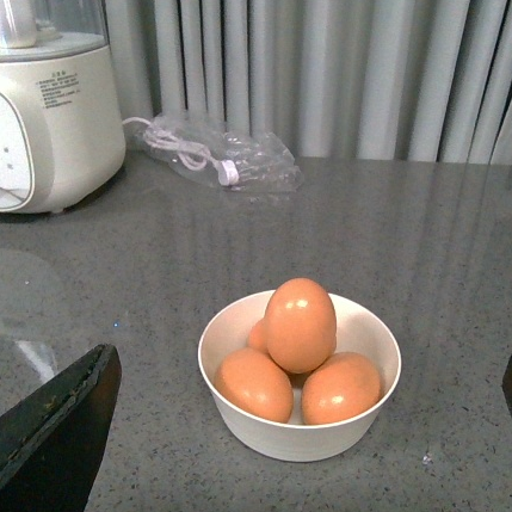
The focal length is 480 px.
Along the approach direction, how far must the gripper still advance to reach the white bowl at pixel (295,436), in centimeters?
8.8 cm

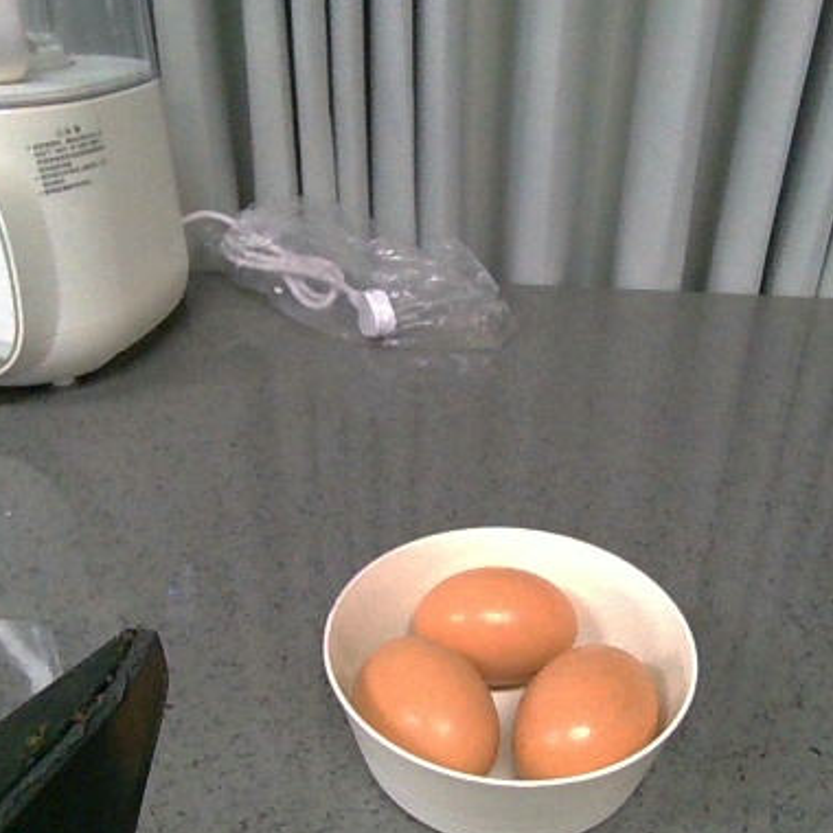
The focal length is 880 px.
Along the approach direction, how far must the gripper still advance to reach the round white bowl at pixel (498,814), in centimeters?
8.9 cm

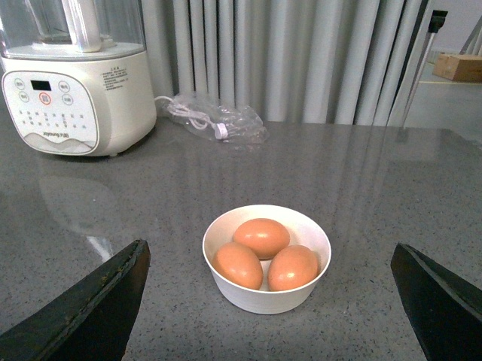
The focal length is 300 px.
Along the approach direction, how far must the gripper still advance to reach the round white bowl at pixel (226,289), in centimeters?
10.1 cm

